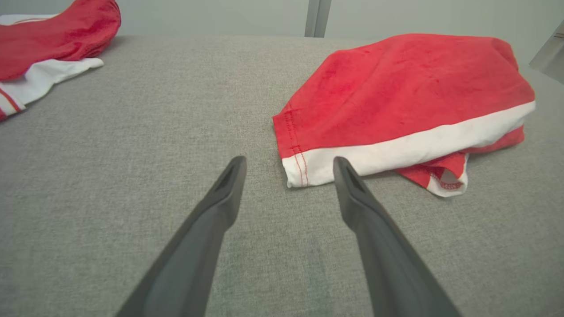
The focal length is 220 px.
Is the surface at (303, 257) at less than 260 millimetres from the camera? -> yes
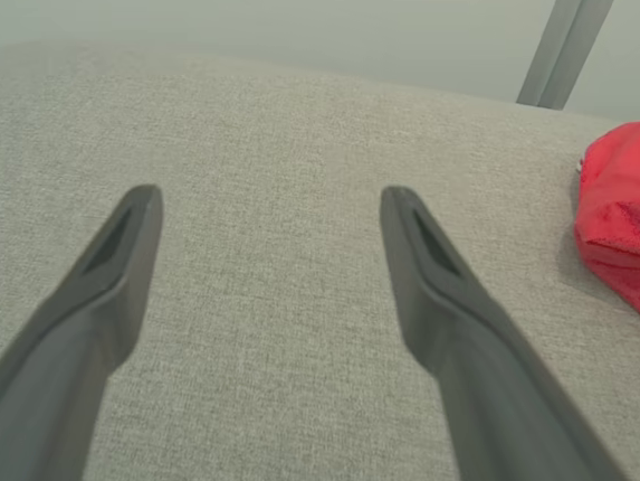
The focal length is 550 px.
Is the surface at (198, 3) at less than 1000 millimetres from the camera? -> yes
